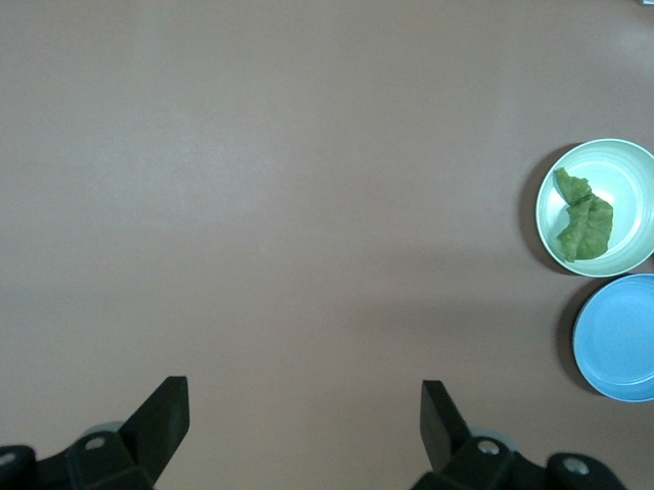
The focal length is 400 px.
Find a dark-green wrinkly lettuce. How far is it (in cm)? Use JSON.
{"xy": [585, 239], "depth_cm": 56.9}
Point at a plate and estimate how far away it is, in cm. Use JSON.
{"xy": [614, 327], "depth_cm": 60.0}
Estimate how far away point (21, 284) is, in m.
0.581
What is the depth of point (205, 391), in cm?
60.3
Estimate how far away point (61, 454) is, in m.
0.107
